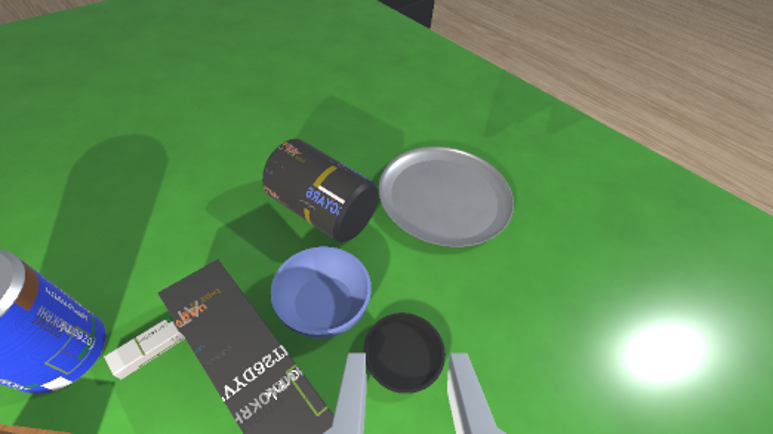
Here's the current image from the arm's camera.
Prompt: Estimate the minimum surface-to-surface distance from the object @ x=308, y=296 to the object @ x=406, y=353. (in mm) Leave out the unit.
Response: 14

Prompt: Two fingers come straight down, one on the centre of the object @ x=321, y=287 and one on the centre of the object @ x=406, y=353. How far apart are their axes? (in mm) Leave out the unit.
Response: 93

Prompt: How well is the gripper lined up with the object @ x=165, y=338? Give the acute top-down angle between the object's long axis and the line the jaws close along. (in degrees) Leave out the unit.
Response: 42

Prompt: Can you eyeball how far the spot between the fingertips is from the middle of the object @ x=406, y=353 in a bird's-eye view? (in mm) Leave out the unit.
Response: 69

